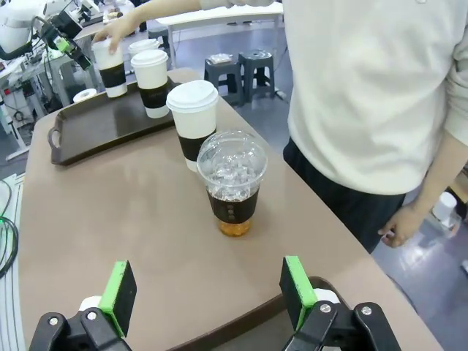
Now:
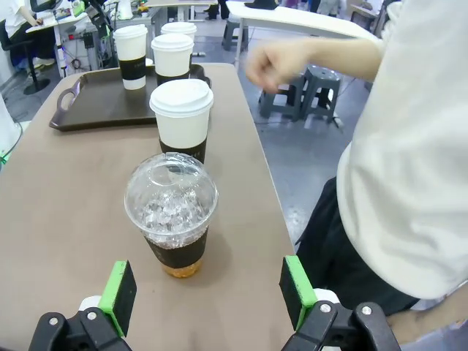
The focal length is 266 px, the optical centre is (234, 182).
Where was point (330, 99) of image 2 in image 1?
[268, 76]
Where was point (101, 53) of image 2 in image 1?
[39, 99]
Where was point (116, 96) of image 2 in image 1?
[100, 121]
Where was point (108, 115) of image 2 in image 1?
[103, 138]
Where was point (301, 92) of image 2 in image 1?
[240, 77]
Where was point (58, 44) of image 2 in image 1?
[0, 100]
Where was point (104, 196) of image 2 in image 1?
[140, 201]
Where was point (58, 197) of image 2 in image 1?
[94, 218]
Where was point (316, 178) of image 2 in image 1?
[279, 150]
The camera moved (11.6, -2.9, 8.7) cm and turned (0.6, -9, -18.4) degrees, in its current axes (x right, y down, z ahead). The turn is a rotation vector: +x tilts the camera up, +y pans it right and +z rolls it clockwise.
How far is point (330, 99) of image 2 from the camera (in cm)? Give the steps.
Match in image 1: (268, 76)
Lens distortion: too large to triangulate
Depth ≈ 228.5 cm
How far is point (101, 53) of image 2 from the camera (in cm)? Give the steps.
Match in image 1: (39, 99)
Lens distortion: too large to triangulate
Depth ≈ 208.4 cm
